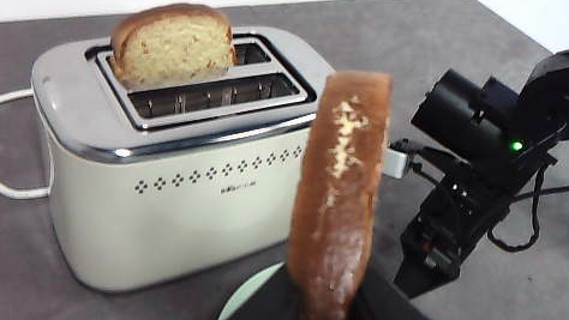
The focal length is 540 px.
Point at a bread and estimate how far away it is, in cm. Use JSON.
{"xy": [168, 44], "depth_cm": 45.4}
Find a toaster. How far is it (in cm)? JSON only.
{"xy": [174, 179], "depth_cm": 40.9}
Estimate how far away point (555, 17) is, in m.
1.546
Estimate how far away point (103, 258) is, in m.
0.447
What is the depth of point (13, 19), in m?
0.776
